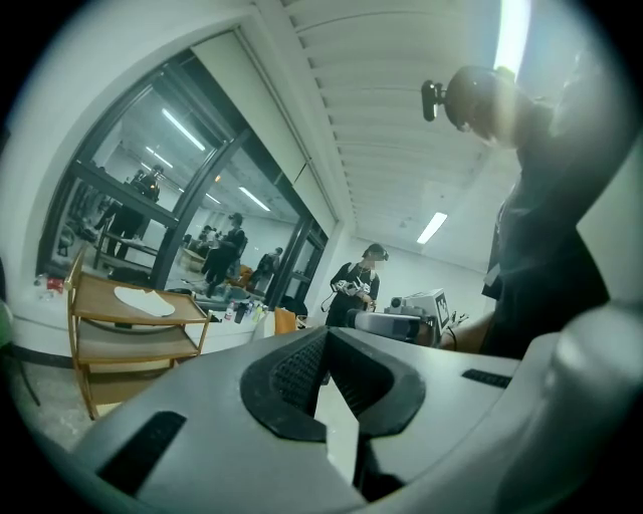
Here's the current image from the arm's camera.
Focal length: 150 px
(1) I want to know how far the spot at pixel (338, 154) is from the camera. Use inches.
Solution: The camera is 79.8 inches from the spot at pixel (338, 154).
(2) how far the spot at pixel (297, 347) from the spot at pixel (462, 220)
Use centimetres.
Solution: It comes to 322.0 centimetres.
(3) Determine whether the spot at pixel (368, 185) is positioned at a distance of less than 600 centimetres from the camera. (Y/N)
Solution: Y.
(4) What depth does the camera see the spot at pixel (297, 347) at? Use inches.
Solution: The camera is 3.0 inches from the spot at pixel (297, 347).
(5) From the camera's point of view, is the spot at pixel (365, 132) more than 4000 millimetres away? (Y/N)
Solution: N.
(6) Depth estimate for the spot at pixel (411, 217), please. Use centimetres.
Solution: Approximately 271.9 centimetres.
